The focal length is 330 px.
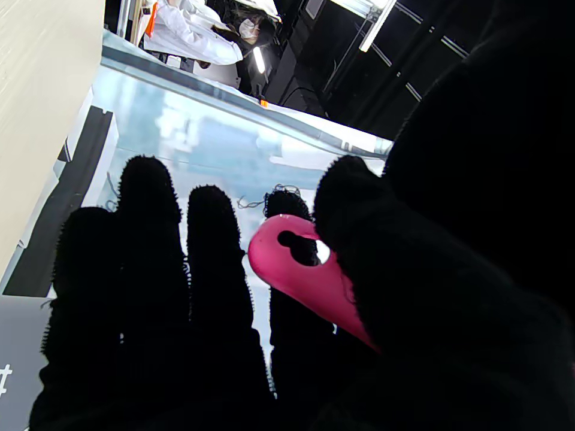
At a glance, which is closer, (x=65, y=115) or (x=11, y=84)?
(x=11, y=84)

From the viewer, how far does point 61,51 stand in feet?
1.44

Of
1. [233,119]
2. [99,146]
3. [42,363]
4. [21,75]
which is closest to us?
[42,363]

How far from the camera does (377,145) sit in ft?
4.20

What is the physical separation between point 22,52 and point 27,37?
0.02 m

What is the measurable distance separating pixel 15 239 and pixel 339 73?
4.32 m

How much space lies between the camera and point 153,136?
2.750 feet

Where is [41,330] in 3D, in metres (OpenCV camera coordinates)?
(-0.171, 0.080, 0.207)

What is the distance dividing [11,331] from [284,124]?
3.110 ft

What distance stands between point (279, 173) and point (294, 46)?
4312 mm

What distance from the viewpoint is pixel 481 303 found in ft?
0.20

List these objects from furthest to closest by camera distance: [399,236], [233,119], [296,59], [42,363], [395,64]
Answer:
[296,59], [395,64], [233,119], [42,363], [399,236]

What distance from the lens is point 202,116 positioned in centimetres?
95.2

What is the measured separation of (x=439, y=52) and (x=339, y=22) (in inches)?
56.71

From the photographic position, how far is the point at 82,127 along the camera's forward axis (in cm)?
73.0

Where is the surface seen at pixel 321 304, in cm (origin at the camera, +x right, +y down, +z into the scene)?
(0.9, 2.6, 9.5)

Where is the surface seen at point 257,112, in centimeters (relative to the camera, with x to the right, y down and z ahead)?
(-9.4, -31.6, 100.9)

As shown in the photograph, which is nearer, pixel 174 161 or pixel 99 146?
pixel 99 146

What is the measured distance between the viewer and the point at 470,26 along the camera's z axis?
2.96m

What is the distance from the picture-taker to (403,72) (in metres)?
3.53

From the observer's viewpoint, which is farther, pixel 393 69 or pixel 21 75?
pixel 393 69

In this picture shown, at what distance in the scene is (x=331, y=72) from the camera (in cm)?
437.2

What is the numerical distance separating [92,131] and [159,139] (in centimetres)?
16.1
